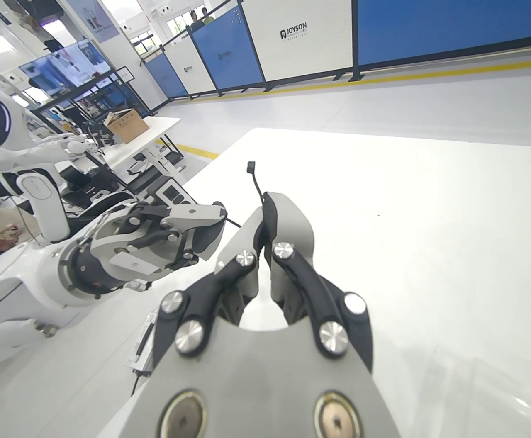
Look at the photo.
Q1. How far from the camera would you say the cardboard box is in meters?
A1. Estimated at 1.36 m.

Q2. Check whether the width of the cardboard box is under 0.5 m.
A2. Yes.

